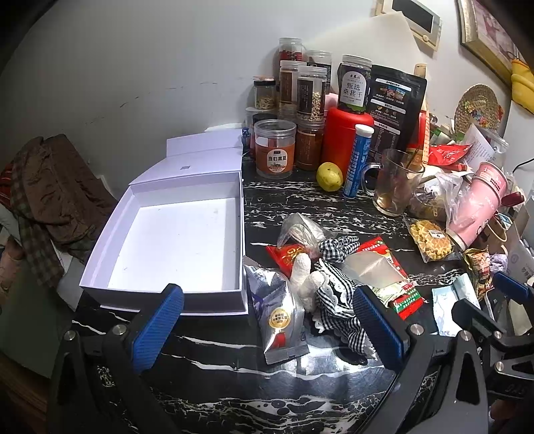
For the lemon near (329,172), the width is 5.3 cm.
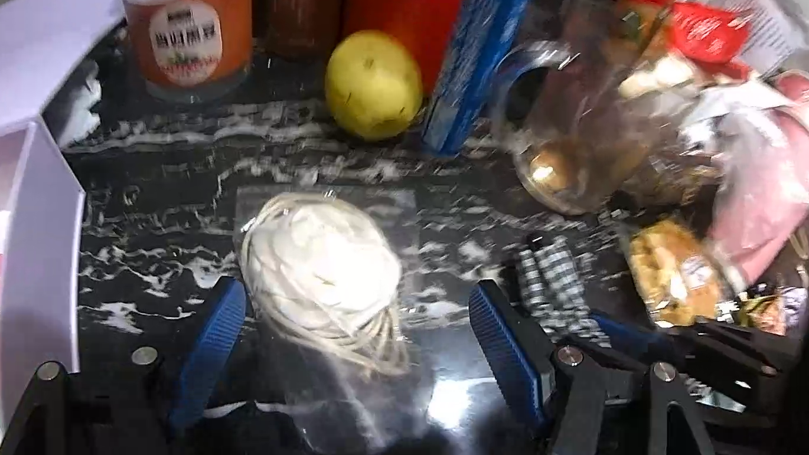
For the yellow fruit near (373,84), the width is 5.1 cm.
